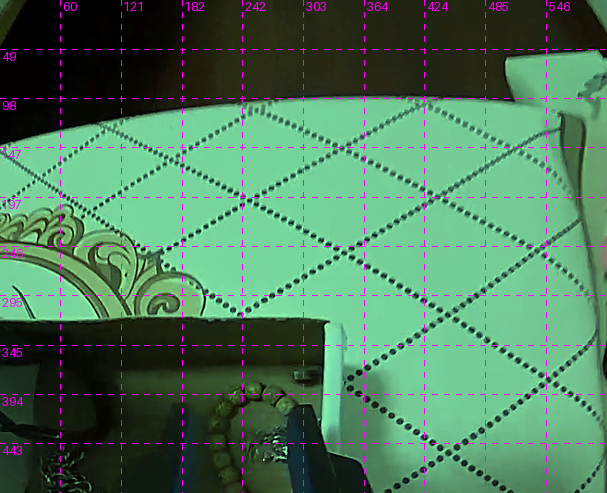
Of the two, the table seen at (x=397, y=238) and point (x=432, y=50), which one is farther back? Point (x=432, y=50).
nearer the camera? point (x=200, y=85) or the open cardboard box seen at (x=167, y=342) The open cardboard box seen at (x=167, y=342).
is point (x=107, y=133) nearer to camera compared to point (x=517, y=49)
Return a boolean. True
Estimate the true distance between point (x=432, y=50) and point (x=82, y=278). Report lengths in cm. 87.8 cm.
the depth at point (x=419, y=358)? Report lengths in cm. 22.1 cm.
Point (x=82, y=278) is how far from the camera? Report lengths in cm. 26.1 cm.
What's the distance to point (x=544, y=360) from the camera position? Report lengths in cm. 21.1 cm.
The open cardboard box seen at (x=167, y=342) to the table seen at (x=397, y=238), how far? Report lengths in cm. 12.9 cm.
